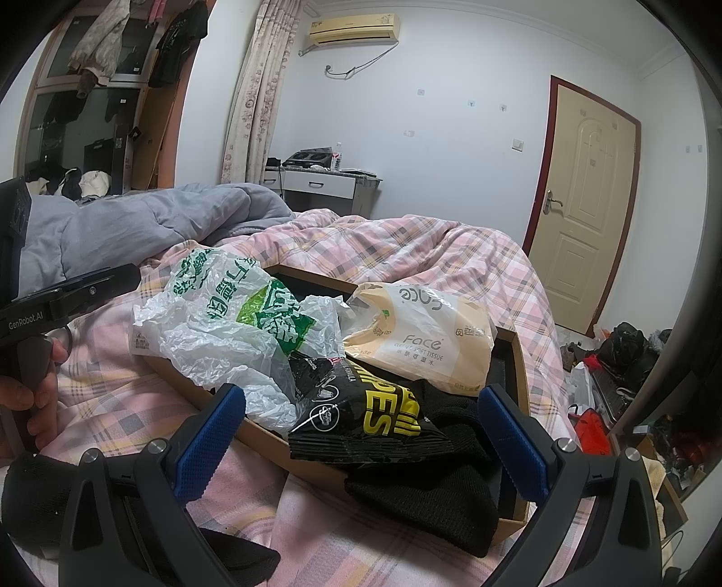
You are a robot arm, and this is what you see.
the surface at (350,115) z-depth	1.89 m
sensor-to-surface at (439,115) distance	1.67 m
straight-line distance the surface at (350,115) to the surface at (354,129)	0.14 m
foreground pick, the surface at (418,141) vs the surface at (384,358)	the surface at (384,358)
